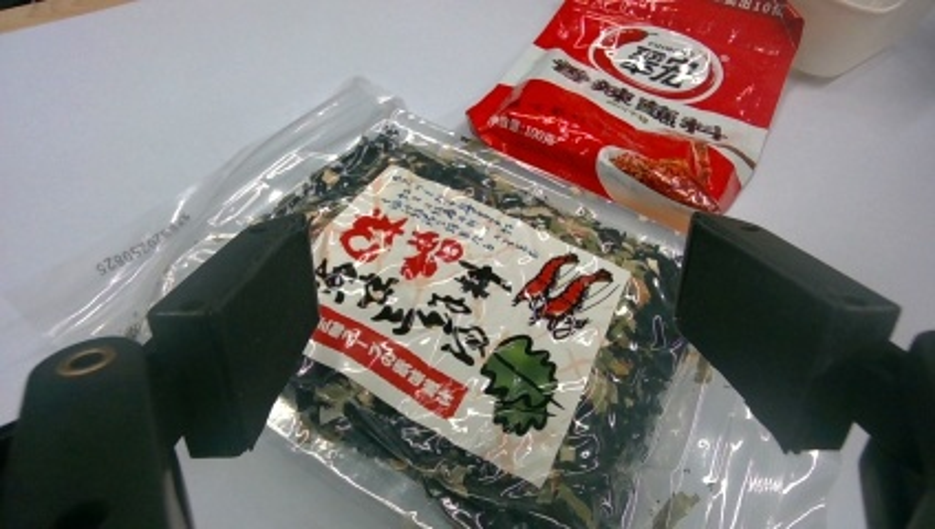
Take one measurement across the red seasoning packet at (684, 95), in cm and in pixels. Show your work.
Real size ≈ 15.6 cm
Edges: (538, 37), (765, 128)
Size in pixels = √((765 − 538)² + (128 − 37)²) = 245 px
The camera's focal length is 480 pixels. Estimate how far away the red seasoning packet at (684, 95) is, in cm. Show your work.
Depth = focal length × real size / size in pixels = 480 × 15.6 / 245 = 30.6 cm
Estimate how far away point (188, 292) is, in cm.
7.2
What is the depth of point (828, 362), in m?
0.07
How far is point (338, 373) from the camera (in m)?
0.16
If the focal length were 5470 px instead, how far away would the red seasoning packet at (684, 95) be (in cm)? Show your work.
Depth = focal length × real size / size in pixels = 5470 × 15.6 / 245 = 348.3 cm
